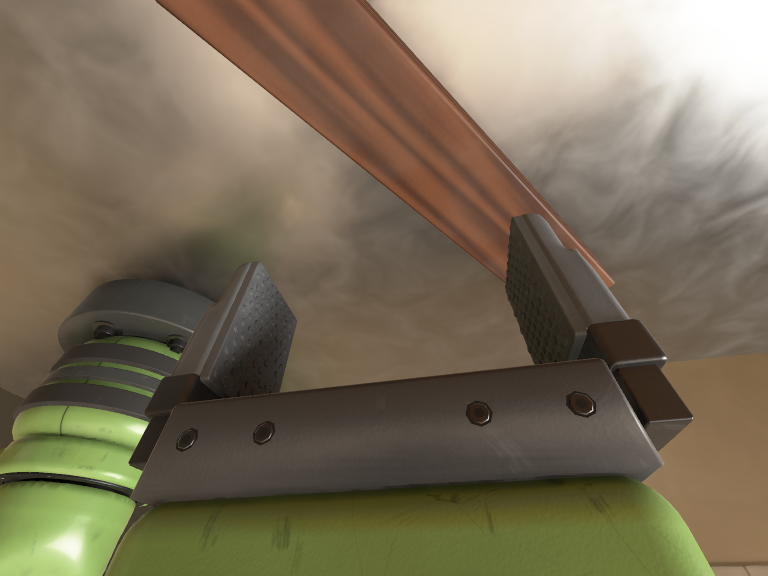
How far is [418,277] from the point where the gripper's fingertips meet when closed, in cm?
19.8

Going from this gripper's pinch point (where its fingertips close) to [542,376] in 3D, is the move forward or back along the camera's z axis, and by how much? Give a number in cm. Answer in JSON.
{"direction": "back", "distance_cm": 7.0}

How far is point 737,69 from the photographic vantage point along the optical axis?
0.202m

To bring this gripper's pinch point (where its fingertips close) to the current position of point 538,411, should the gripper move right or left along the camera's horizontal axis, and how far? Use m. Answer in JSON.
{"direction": "right", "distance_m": 0.026}

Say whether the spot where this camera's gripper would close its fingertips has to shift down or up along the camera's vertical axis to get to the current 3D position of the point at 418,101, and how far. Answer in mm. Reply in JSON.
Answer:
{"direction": "up", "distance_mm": 95}

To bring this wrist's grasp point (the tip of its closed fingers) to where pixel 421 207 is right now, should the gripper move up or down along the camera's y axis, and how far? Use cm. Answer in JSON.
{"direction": "up", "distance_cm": 4.9}

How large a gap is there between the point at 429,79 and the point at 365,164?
0.056 metres

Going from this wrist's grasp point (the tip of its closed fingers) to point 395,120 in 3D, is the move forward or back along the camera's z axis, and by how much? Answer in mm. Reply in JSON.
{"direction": "forward", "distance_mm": 46}

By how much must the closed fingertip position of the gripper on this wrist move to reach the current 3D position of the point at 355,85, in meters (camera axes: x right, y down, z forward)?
(-0.017, -0.101, 0.034)

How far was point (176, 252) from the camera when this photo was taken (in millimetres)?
304

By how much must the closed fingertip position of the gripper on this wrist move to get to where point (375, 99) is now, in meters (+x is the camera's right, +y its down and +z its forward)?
(-0.006, -0.096, 0.039)

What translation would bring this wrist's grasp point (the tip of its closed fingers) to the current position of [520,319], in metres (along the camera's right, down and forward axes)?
(0.049, 0.017, -0.013)

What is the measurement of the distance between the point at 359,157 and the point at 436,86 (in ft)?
0.184

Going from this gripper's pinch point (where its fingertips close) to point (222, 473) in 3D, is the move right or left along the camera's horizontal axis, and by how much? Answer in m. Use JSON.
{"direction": "left", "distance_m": 0.033}

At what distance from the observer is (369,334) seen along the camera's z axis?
0.392 metres

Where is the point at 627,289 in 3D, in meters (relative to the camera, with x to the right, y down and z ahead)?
(0.259, 0.002, 0.337)

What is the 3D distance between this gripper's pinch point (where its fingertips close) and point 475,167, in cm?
10.9

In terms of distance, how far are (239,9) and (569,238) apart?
237 millimetres

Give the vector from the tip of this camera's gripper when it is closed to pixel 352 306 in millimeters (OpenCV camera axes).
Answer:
(-37, 26, 226)

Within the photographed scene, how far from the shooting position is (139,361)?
288 mm
